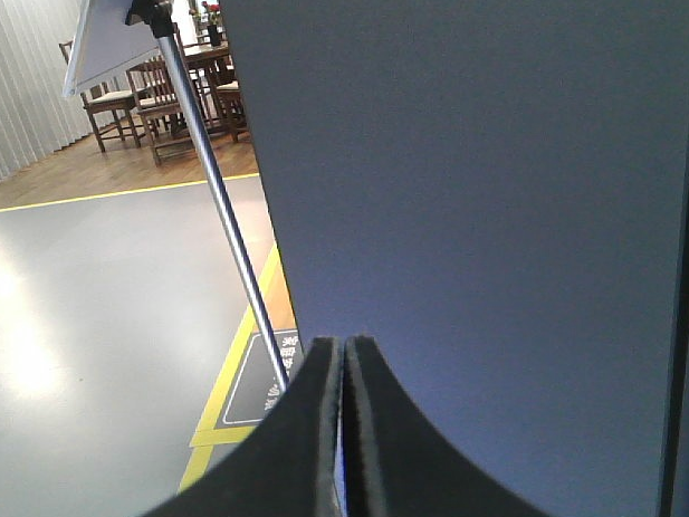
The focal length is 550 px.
Input: If I drew a straight line from the surface at <306, 413> to the surface at <563, 264>, how long would it be?
[A] 33.6 inches
[B] 18.9 inches
[C] 59.8 inches
Output: B
Input: If I drew a straight line from the surface at <97, 497> to the surface at <523, 41>, how long would it be?
[A] 29.0 inches
[B] 115.9 inches
[C] 14.5 inches
[D] 57.9 inches
Output: D
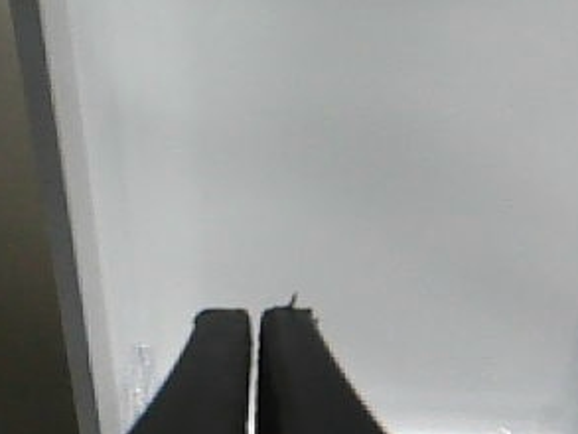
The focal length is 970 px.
Input: If I drew a straight line from the surface at <505, 314> to the surface at <358, 259>, how long would it be?
[A] 5.6 inches
[B] 1.2 inches
[C] 3.4 inches
[D] 2.0 inches
Output: C
Input: If I drew a straight line from the surface at <95, 54> to the surface at <403, 129>, how long would it be?
[A] 5.6 inches
[B] 3.7 inches
[C] 1.6 inches
[D] 2.4 inches
Output: A
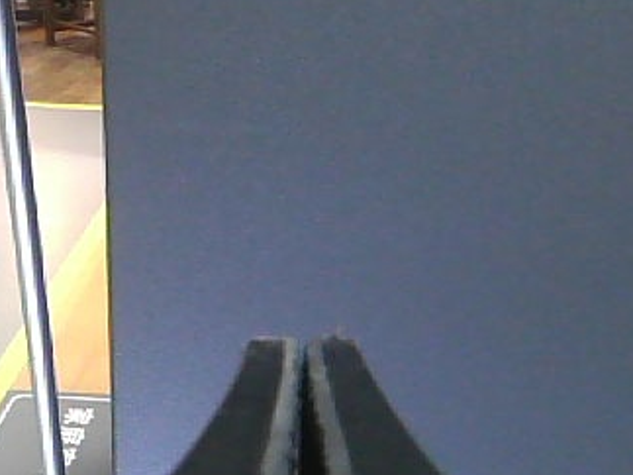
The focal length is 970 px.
Input: If I drew a straight line from the surface at <234, 474> to the surface at <547, 419>, how long would it be?
[A] 19.7 inches
[B] 10.6 inches
Output: A
Input: If I drew a straight line from the surface at <567, 415> to the surface at <551, 432>, how long would it be, in inches?
Output: 0.6 inches
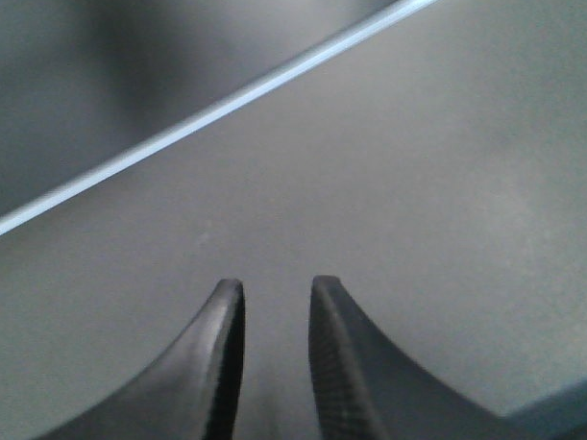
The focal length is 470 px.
Input: If I drew a straight line from the surface at <229, 395> to the surface at <232, 357>, how long would it be, in inches?
Output: 0.3 inches
Input: If I drew a straight line from the surface at <470, 68> to the surface at <156, 347>, how long would it be?
[A] 4.9 inches
[B] 9.9 inches
[C] 1.2 inches
[D] 2.4 inches
Output: B
